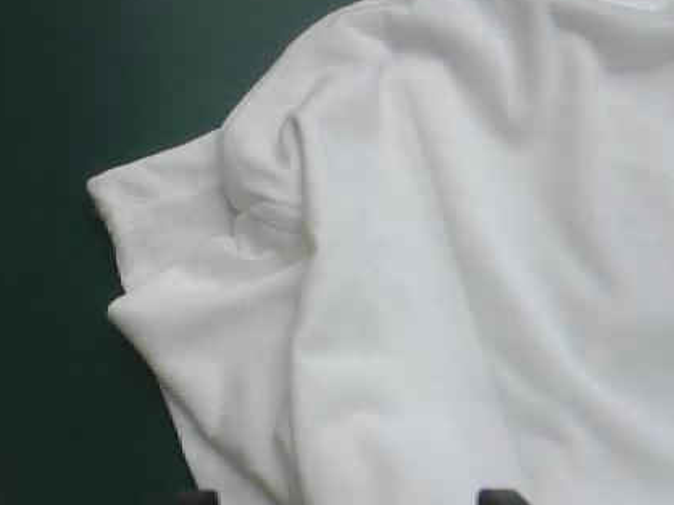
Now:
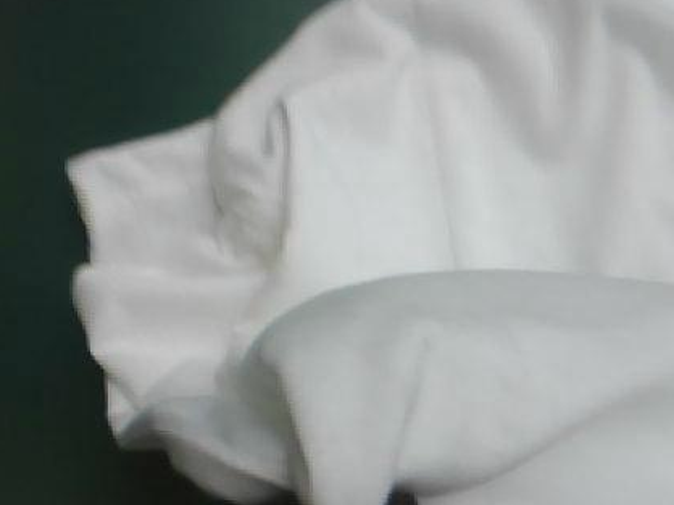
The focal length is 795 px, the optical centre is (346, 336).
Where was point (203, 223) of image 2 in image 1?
[219, 223]
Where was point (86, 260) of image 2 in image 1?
[112, 266]
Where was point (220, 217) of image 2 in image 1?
[234, 216]
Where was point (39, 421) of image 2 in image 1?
[84, 418]
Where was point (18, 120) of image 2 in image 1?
[34, 144]
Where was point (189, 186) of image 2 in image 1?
[202, 191]
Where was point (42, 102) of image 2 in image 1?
[55, 126]
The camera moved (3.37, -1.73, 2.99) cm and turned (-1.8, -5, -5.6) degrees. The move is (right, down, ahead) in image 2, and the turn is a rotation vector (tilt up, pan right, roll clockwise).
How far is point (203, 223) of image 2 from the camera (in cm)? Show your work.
Same point in image 1: (219, 223)
Lens distortion: small
Corrected for the turn = (219, 223) rotated by (1.8, 5, 5.6) degrees = (302, 190)
Parallax in x = 302 - 203 = 99 px
Pixels from centre = 302 - 346 = -44 px
Depth = (focal length · move right - pixels from centre · move ahead) / parallax = (795 · 3.37 - (-44) · 2.99) / 99 = (2679.15 - (-131.56)) / 99 = 2810.71 / 99 = 28.4 cm
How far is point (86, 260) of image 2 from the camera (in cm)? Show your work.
Same point in image 1: (112, 266)
Lens distortion: small
Corrected for the turn = (112, 266) rotated by (1.8, 5, 5.6) degrees = (194, 224)
Parallax in x = 194 - 86 = 108 px
Pixels from centre = 194 - 346 = -152 px
Depth = (focal length · move right - pixels from centre · move ahead) / parallax = (795 · 3.37 - (-152) · 2.99) / 108 = (2679.15 - (-454.48)) / 108 = 3133.63 / 108 = 29.0 cm
